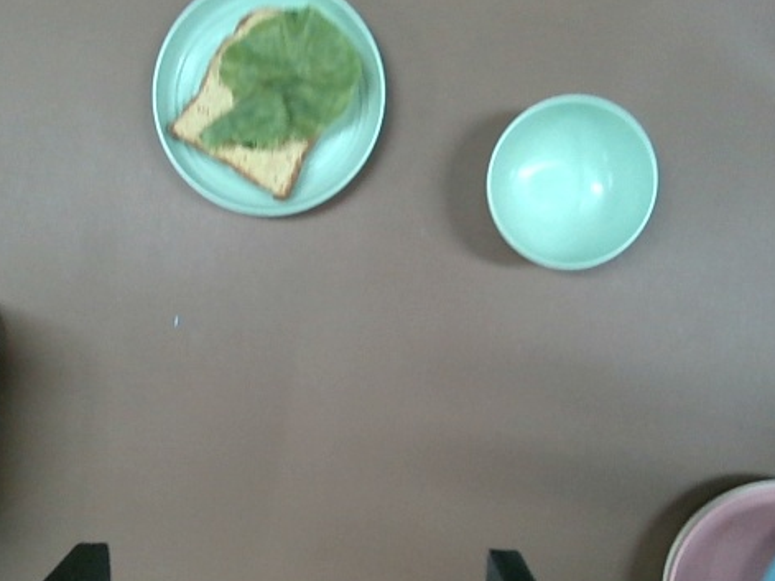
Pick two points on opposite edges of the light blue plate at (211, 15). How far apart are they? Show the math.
Physical span ~ 19.8 cm
Edges: (153, 94), (384, 94)
Span in pixels = 384 - 153 = 231 px
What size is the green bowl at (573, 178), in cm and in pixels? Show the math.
Physical span ~ 14.0 cm
Edges: (572, 94), (572, 269)
Span in pixels = 269 - 94 = 175 px
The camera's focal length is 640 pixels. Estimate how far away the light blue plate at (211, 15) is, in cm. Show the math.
Depth = focal length * physical span / span in pixels = 640 * 19.8 / 231 = 54.9 cm
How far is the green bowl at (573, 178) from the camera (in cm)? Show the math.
Depth = focal length * physical span / span in pixels = 640 * 14.0 / 175 = 51.2 cm
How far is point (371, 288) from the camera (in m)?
0.57
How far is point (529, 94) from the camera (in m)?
0.55
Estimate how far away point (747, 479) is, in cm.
57.6
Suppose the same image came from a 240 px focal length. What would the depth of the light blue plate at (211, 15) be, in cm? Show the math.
Depth = focal length * physical span / span in pixels = 240 * 19.8 / 231 = 20.6 cm
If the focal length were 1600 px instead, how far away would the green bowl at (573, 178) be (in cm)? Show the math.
Depth = focal length * physical span / span in pixels = 1600 * 14.0 / 175 = 128.0 cm
